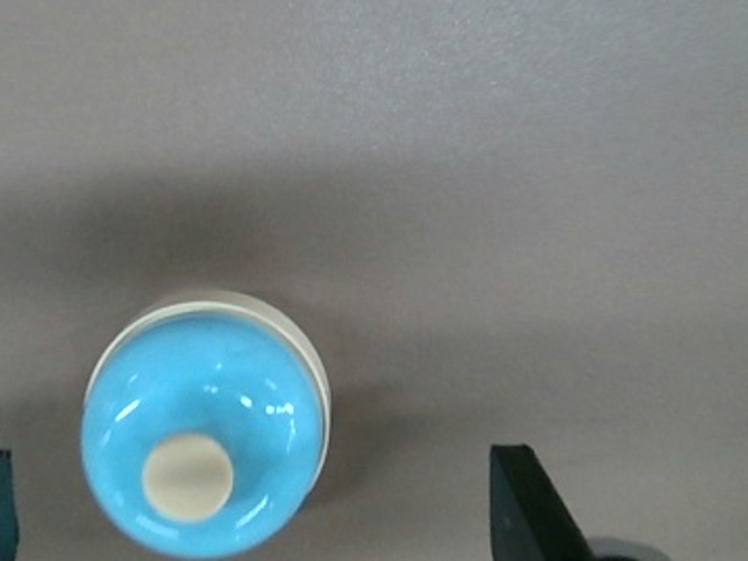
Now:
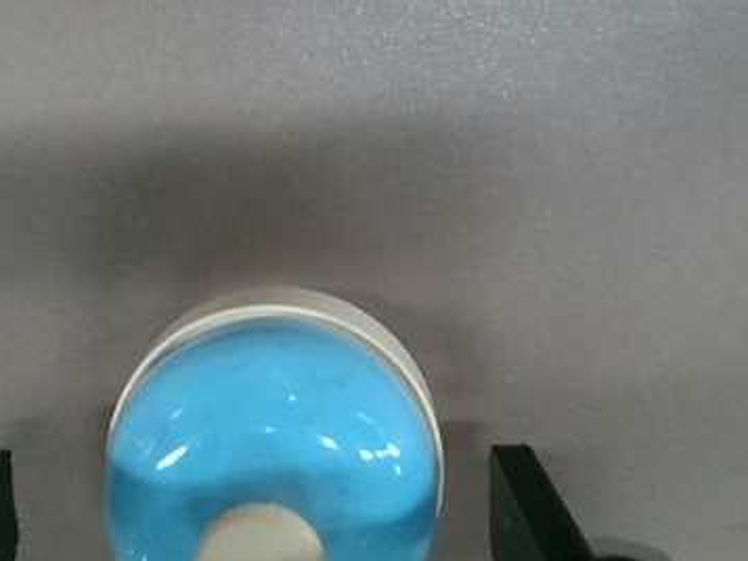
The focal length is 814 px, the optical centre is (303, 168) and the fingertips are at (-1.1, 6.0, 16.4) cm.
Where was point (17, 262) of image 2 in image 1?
[17, 273]
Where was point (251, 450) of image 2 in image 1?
[187, 402]
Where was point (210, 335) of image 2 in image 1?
[158, 323]
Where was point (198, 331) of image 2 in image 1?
[150, 321]
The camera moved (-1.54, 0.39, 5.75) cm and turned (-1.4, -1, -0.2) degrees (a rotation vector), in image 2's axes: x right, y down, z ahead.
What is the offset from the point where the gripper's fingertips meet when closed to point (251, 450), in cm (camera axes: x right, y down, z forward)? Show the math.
In image 1: (187, 402)
Lens distortion: small
Without the rotation = (187, 402) rotated by (1.4, 1, 0.2) degrees = (201, 380)
Disparity in y = 380 - 450 = -70 px
Pixels from centre = 380 - 168 = 212 px
Depth = (focal length * move down - pixels from centre * move ahead) / disparity = (814 * 0.39 - 212 * 5.75) / (-70) = (317.46 - 1219) / (-70) = -901.54 / (-70) = 12.9 cm
Right of the camera = (x - centre x) * depth / focal length = (251 - 303) * 12.9 / 814 = -0.8 cm
Down from the camera = (y - centre y) * depth / focal length = (450 - 168) * 12.9 / 814 = 4.5 cm
Offset = (right, down, depth) - fingertips = (-0.8, 4.5, 12.9) - (-1.1, 6.0, 16.4) = (0.3, -1.5, -3.5) cm
Between the fingers? no
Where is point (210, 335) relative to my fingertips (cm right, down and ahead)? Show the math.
In image 1: (158, 323)
Lens distortion: small
Without the rotation = (158, 323) rotated by (1.4, 1, 0.2) degrees = (173, 302)
Disparity in x = 173 - 210 = -37 px
Pixels from centre = 173 - 303 = -130 px
Depth = (focal length * move right - pixels from centre * move ahead) / disparity = (814 * (-1.54) - (-130) * 5.75) / (-37) = (-1253.56 - (-747.5)) / (-37) = -506.06 / (-37) = 13.7 cm
Right of the camera = (x - centre x) * depth / focal length = (210 - 303) * 13.7 / 814 = -1.6 cm
Down from the camera = (y - centre y) * depth / focal length = (335 - 168) * 13.7 / 814 = 2.8 cm
Offset = (right, down, depth) - fingertips = (-1.6, 2.8, 13.7) - (-1.1, 6.0, 16.4) = (-0.5, -3.2, -2.7) cm
Between the fingers? no
